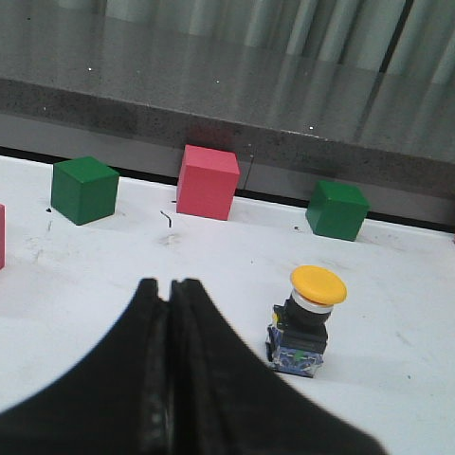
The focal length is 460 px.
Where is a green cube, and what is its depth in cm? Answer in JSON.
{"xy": [84, 184], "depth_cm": 44.0}
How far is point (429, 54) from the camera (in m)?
1.15
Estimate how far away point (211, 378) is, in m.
0.07
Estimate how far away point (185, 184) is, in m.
0.50
